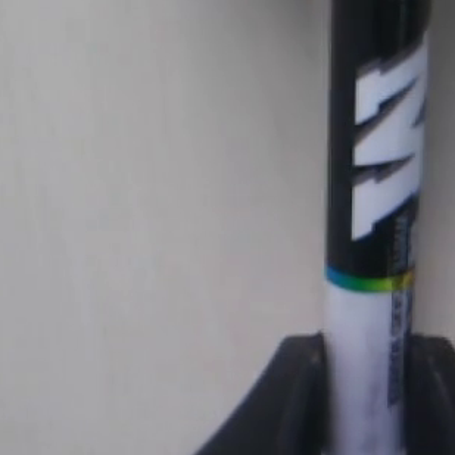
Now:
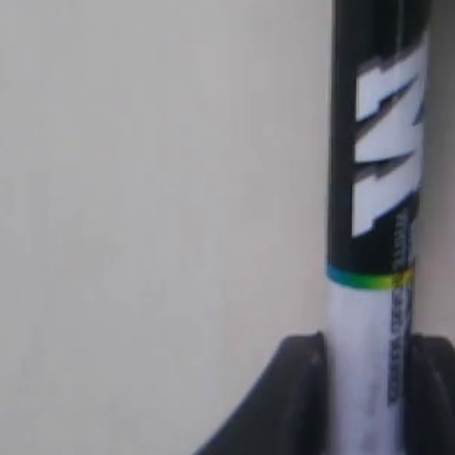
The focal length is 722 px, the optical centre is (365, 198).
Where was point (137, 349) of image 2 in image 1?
[9, 378]
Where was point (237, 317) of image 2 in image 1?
[102, 329]
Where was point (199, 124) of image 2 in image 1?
[31, 146]
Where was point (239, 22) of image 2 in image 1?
[52, 41]
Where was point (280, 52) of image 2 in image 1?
[97, 64]
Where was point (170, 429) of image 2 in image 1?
[55, 452]
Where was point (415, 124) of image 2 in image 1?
moved
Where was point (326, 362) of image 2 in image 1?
on the gripper
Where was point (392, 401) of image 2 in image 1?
moved
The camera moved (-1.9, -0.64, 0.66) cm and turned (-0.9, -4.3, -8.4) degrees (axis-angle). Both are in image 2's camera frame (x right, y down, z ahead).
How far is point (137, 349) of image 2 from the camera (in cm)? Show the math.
Match in image 1: (9, 378)
Lens distortion: small
With the camera's turn undone = (9, 378) rotated by (0.9, 4.3, 8.4) degrees = (54, 312)
Disparity in x = 54 - 137 = -83 px
Pixels from centre = 54 - 365 = -311 px
Depth = (focal length × move right - pixels from centre × move ahead) / disparity = (722 × (-1.9) - (-311) × 0.66) / (-83) = (-1371.8 - (-205.26)) / (-83) = -1166.54 / (-83) = 14.1 cm
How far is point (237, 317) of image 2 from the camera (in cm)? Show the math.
Match in image 1: (102, 329)
Lens distortion: small
With the camera's turn undone = (102, 329) rotated by (0.9, 4.3, 8.4) degrees = (147, 279)
Disparity in x = 147 - 237 = -90 px
Pixels from centre = 147 - 365 = -218 px
Depth = (focal length × move right - pixels from centre × move ahead) / disparity = (722 × (-1.9) - (-218) × 0.66) / (-90) = (-1371.8 - (-143.88)) / (-90) = -1227.92 / (-90) = 13.6 cm
